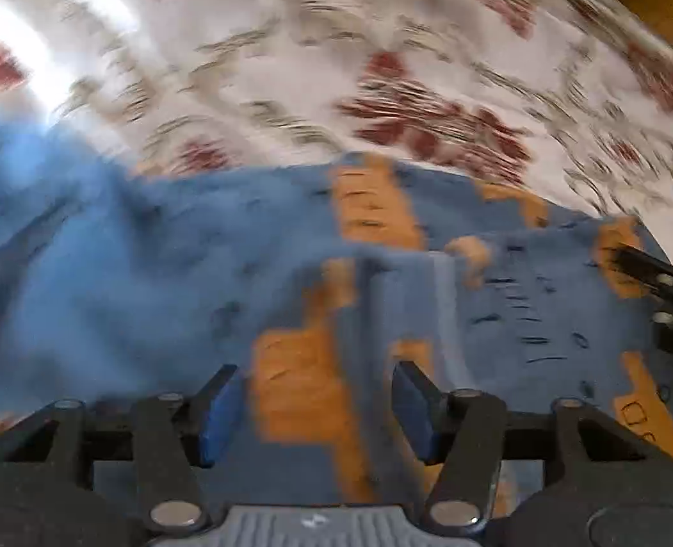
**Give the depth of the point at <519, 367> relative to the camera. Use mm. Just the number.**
190

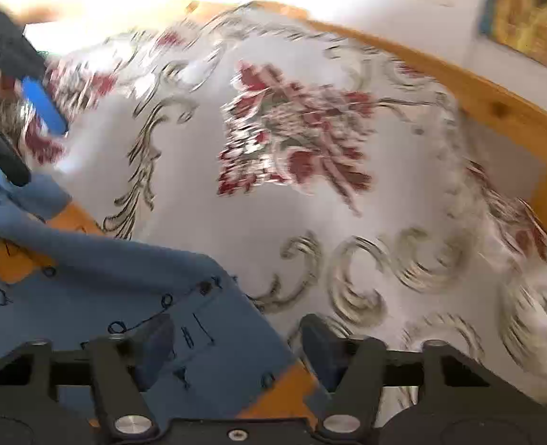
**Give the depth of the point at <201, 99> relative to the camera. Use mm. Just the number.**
290

